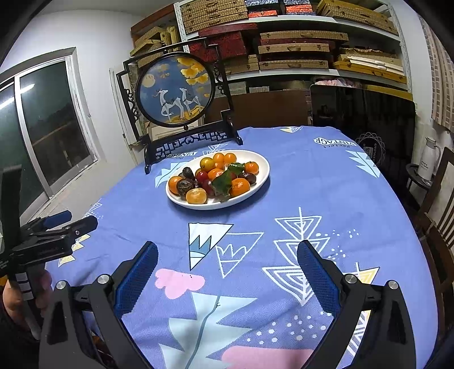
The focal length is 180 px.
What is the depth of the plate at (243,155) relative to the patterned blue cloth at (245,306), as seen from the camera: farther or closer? farther
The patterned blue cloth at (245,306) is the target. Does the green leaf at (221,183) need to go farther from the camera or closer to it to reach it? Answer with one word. closer
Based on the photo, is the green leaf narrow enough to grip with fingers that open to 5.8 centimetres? yes
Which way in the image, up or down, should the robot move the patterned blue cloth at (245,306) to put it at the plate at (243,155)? up
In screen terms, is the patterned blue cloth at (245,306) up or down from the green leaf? down
